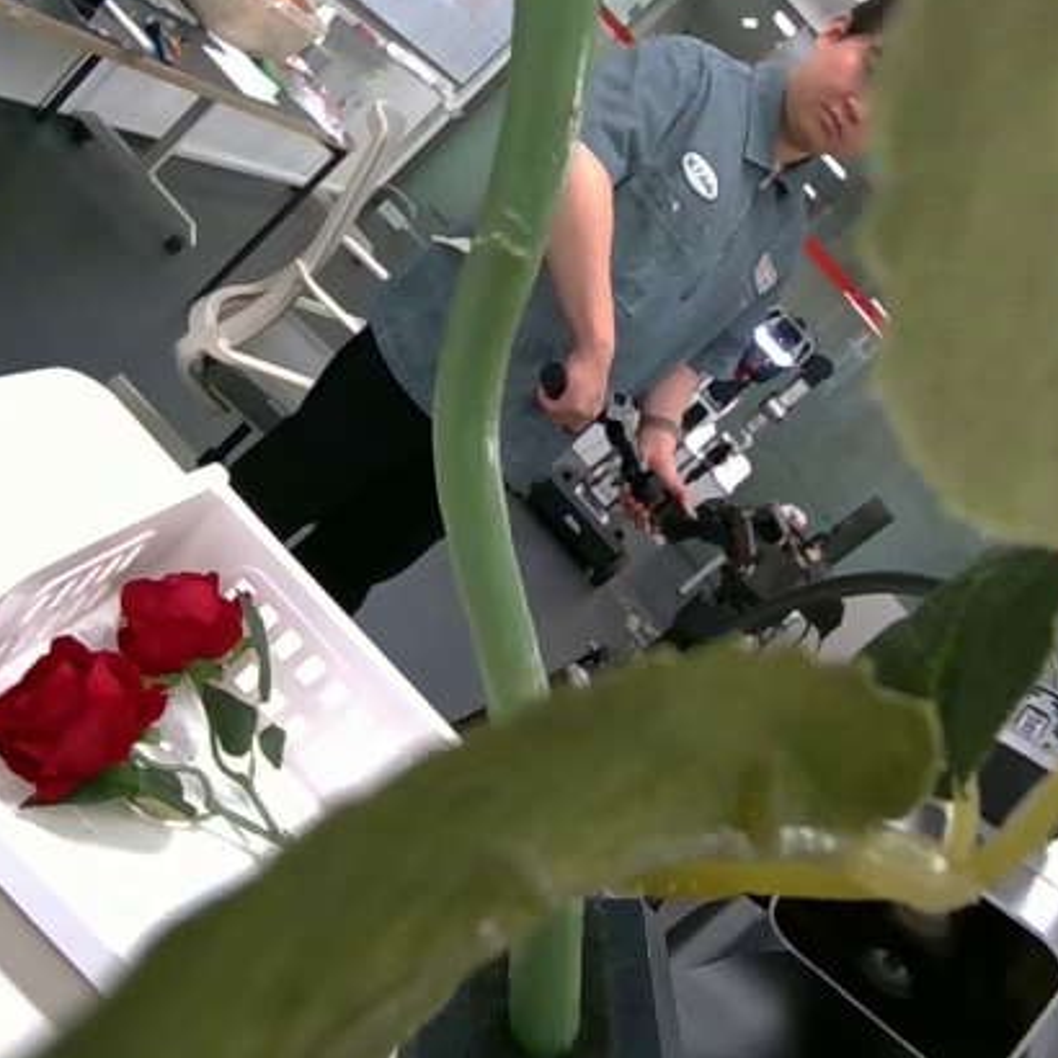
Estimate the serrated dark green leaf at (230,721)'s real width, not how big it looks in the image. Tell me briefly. Probably around 2.9 cm.
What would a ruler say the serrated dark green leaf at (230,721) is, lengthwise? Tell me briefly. 4.5 cm or so.
